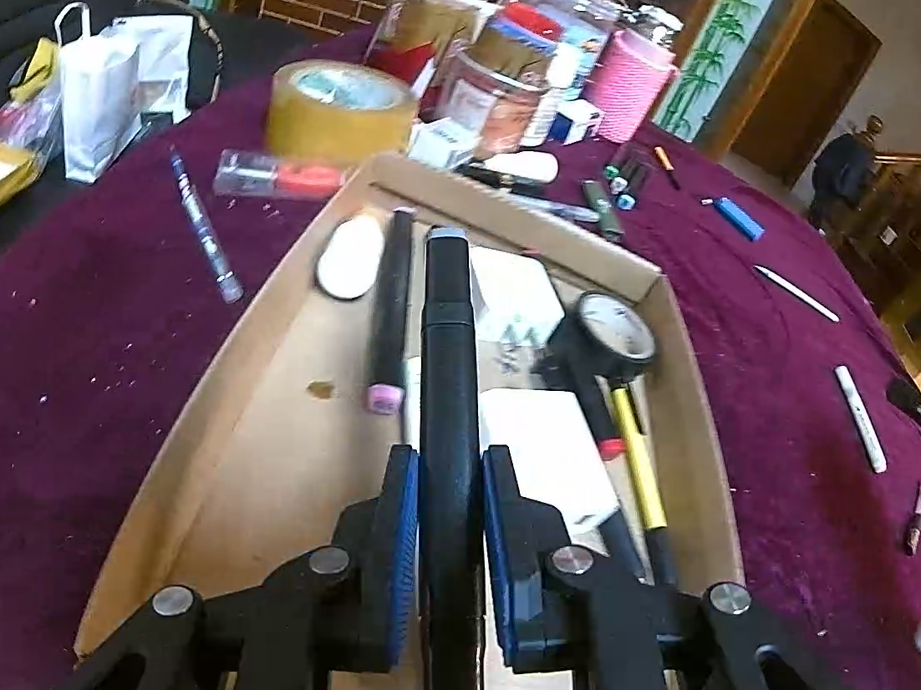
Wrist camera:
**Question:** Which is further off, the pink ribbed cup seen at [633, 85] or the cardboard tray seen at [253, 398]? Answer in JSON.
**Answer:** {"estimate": "pink ribbed cup"}

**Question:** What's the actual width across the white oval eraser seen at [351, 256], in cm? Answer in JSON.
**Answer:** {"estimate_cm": 2.9}

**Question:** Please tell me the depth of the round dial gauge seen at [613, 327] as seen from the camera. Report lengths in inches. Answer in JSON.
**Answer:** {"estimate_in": 11.6}

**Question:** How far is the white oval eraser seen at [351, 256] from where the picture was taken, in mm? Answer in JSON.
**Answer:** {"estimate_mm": 240}

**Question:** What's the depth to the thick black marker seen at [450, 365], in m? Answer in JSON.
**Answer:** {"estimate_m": 0.132}

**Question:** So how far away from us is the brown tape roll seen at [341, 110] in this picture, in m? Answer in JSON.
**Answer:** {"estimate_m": 0.304}

